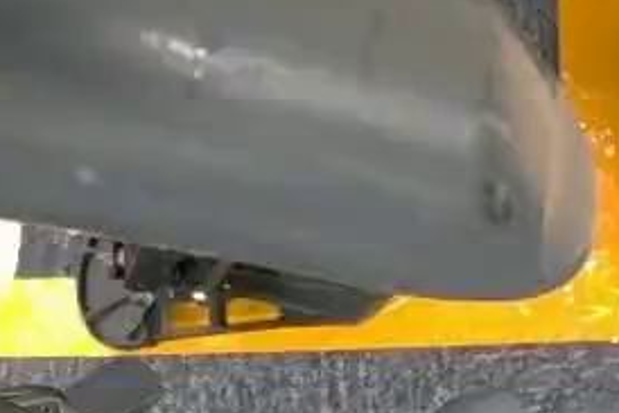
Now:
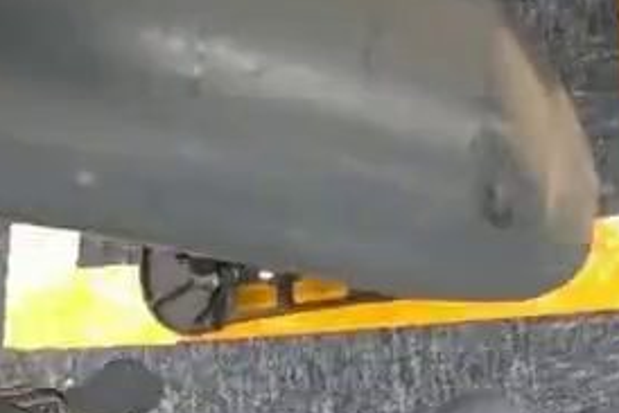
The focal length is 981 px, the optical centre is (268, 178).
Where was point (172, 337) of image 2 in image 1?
[106, 351]
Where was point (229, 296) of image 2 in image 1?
[163, 313]
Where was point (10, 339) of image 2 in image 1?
out of view
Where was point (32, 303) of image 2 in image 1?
out of view
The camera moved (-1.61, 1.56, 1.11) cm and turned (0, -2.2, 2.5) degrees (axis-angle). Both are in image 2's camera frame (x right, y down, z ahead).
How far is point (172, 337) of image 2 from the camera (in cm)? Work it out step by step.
Same point in image 1: (106, 351)
Lens distortion: small
With the camera's turn undone = (106, 351) rotated by (0, 2.2, -2.5) degrees = (152, 356)
Shift in x = 152 - 172 = -20 px
Pixels from centre = 152 - 268 = -116 px
Depth = (focal length * move right - pixels from centre * move ahead) / shift = (981 * (-1.61) - (-116) * 1.11) / (-20) = (-1579.41 - (-128.76)) / (-20) = -1450.65 / (-20) = 72.5 cm
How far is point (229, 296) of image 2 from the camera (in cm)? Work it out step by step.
Same point in image 1: (163, 313)
Lens distortion: small
With the camera's turn undone = (163, 313) rotated by (0, 2.2, -2.5) degrees = (207, 316)
Shift in x = 207 - 229 = -22 px
Pixels from centre = 207 - 268 = -61 px
Depth = (focal length * move right - pixels from centre * move ahead) / shift = (981 * (-1.61) - (-61) * 1.11) / (-22) = (-1579.41 - (-67.71)) / (-22) = -1511.7 / (-22) = 68.7 cm
